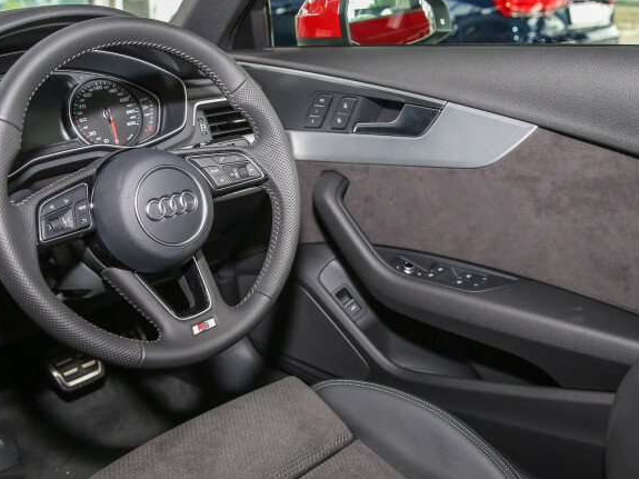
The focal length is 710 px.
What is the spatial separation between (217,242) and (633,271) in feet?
3.34

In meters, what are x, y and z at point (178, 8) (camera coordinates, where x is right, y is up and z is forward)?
(-0.35, 0.58, 1.81)

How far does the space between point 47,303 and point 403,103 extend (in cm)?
89

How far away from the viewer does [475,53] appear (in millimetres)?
1506

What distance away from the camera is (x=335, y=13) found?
180 cm

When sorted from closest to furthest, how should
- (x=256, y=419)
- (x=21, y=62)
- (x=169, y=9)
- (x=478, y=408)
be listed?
(x=21, y=62) → (x=256, y=419) → (x=478, y=408) → (x=169, y=9)

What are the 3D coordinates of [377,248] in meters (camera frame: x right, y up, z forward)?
(0.14, -0.02, 1.72)

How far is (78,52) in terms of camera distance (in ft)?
3.53

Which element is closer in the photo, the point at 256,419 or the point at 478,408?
the point at 256,419

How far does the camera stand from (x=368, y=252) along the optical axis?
5.54ft

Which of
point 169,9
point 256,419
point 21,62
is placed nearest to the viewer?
point 21,62

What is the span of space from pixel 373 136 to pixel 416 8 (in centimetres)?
38

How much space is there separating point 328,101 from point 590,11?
0.62m

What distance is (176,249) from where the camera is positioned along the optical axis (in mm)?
1190

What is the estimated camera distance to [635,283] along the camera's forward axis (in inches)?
53.1

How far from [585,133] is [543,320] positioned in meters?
0.38

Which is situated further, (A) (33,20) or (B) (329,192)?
(B) (329,192)

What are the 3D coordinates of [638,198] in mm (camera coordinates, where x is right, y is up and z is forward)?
(602, 77, 1314)

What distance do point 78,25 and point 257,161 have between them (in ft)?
1.25

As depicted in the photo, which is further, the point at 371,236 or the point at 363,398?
the point at 371,236

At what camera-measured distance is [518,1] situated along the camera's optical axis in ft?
5.38

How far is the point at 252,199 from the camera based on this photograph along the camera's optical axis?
1.76 metres

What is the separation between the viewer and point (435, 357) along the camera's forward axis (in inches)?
68.2
